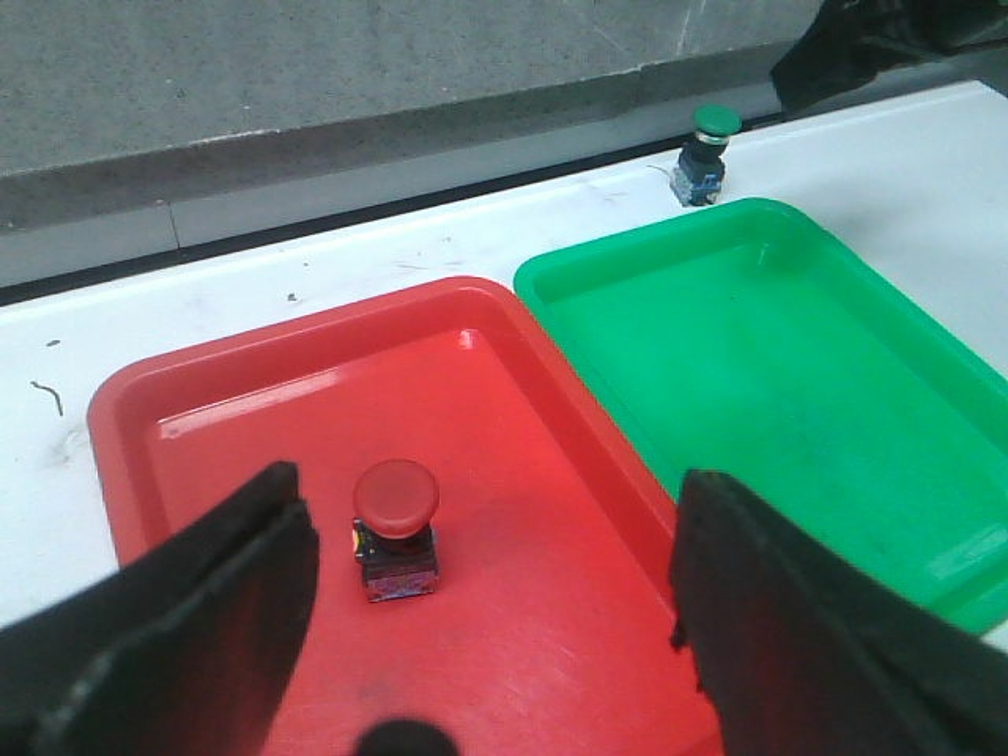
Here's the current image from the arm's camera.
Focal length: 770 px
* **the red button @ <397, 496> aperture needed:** 3.7 cm
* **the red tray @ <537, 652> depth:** 37.6 cm
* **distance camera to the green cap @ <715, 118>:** 61.9 cm
